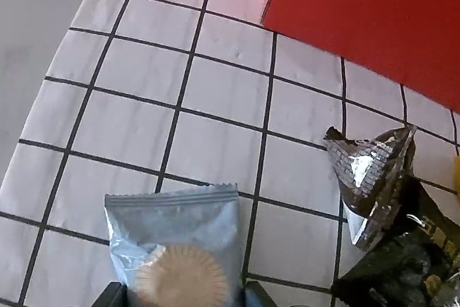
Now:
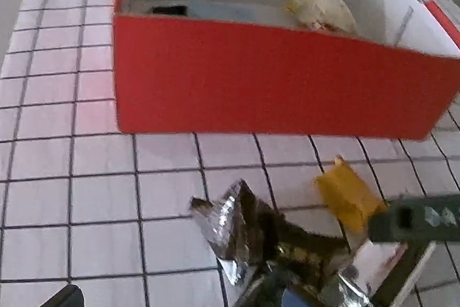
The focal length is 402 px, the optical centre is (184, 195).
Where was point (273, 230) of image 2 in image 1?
[416, 198]
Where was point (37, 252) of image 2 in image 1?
[127, 129]
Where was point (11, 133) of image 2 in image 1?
out of view
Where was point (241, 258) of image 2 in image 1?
[376, 217]
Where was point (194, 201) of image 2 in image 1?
[332, 132]
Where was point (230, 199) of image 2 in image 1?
[385, 144]
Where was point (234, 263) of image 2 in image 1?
[365, 220]
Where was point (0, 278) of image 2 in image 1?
[70, 148]
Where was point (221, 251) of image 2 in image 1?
[354, 200]
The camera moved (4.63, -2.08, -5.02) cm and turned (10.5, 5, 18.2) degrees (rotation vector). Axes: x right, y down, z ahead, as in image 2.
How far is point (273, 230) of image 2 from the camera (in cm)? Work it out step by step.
In image 1: (416, 198)
Lens distortion: too large to triangulate
Depth by eye ≈ 23.6 cm
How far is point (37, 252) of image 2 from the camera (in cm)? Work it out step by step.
In image 1: (127, 129)
Lens distortion: too large to triangulate
Depth by eye ≈ 24.4 cm
